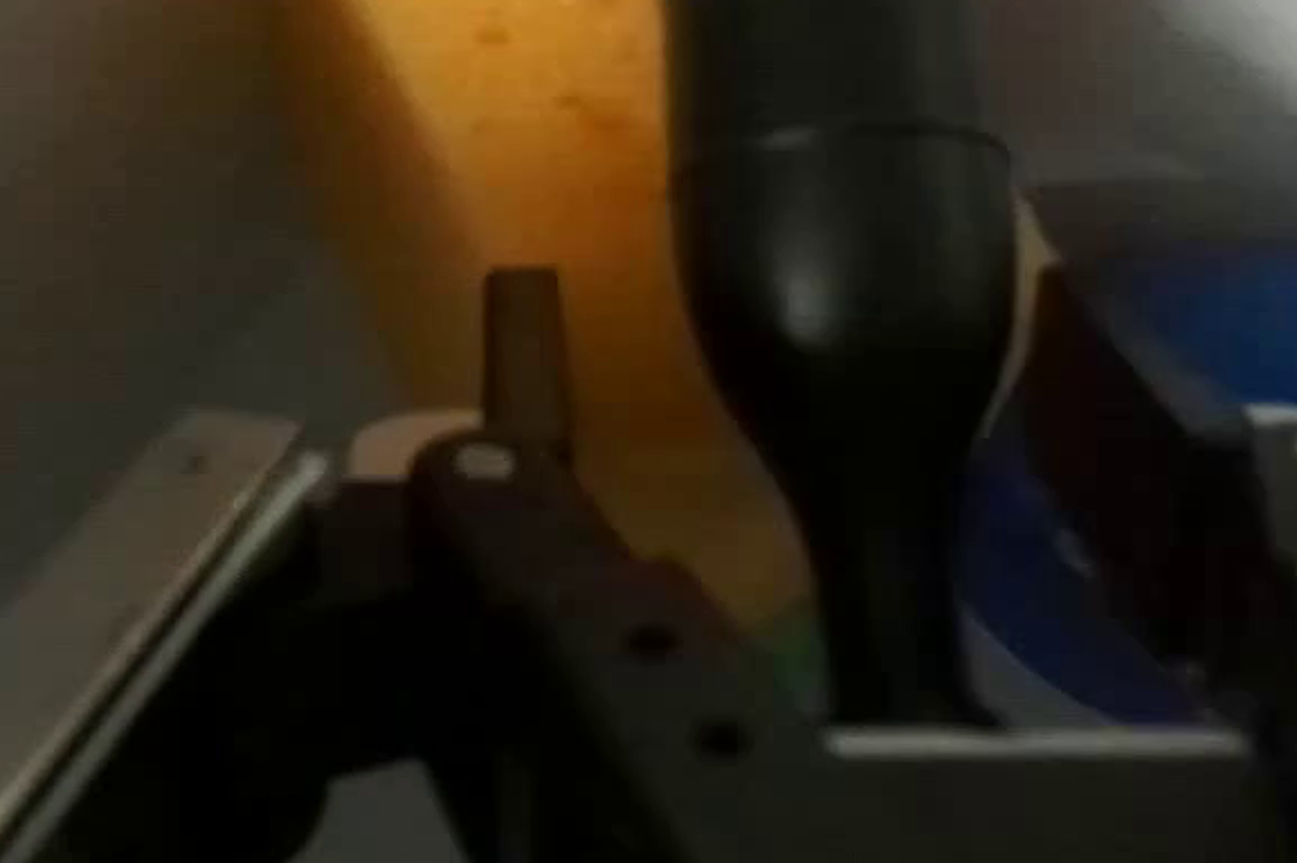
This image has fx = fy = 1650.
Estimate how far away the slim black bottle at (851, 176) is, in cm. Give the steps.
True size ≈ 3.3 cm
Edges: (672, 185), (1015, 168)
Size in the image = √((1015 − 672)² + (185 − 168)²) = 343 px
Distance from the camera = focal length × true size ÷ size in the image = 1650 × 3.3 ÷ 343 = 15.9 cm
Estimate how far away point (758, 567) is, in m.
0.172
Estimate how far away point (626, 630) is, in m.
0.097
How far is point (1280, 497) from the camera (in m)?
0.120
